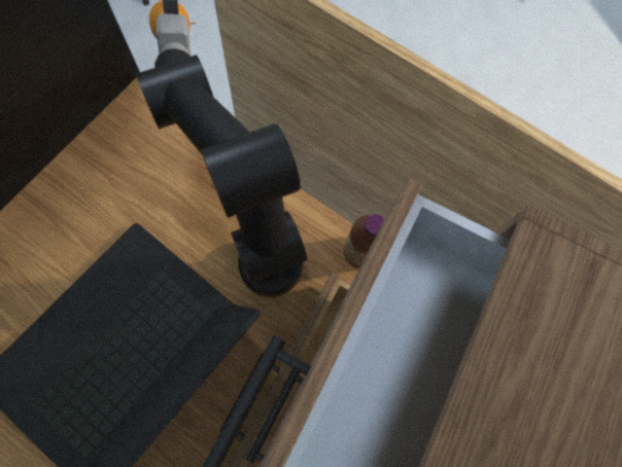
> What's the depth of the laptop near (118, 355) in this frame? [mm] Number only.
717
> At what distance from the camera does the bottle near (362, 238) appear? [mm] Number only.
693
> For this image, determine the depth of the surface at (550, 146). [mm] Number only.
743
> Estimate how far from the lens the surface at (7, 288) is. [mm] Number only.
752
